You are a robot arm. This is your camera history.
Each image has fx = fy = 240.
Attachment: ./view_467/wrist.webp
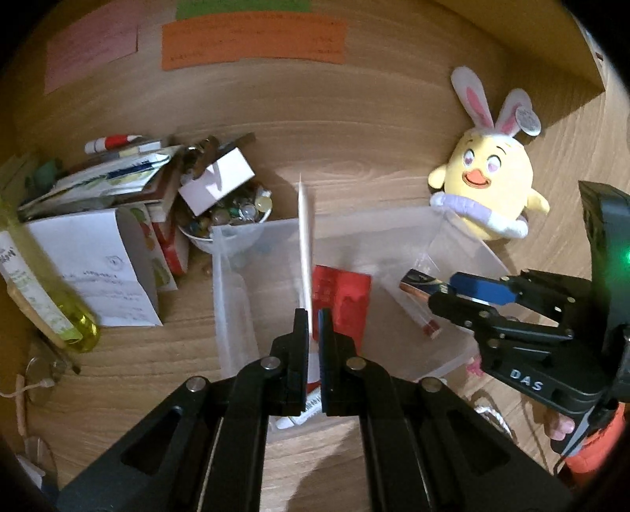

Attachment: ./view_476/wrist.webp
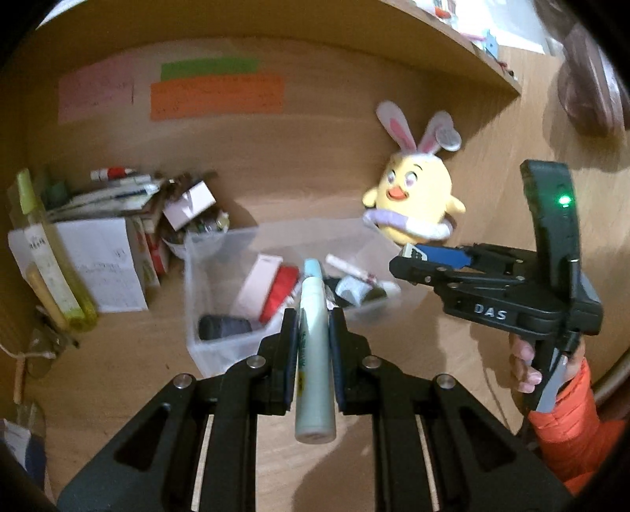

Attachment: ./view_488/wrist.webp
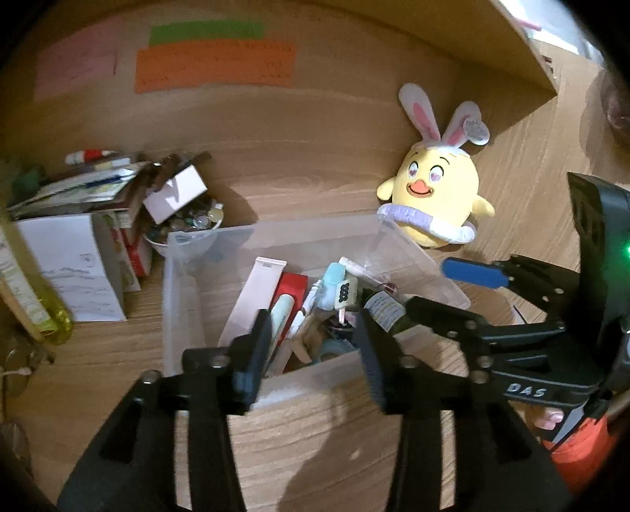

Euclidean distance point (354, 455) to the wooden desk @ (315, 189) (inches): 14.4
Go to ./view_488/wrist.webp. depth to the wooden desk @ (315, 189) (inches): 15.3
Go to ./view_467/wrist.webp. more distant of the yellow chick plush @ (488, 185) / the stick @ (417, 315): yellow chick plush
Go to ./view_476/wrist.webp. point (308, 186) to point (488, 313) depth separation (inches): 13.0
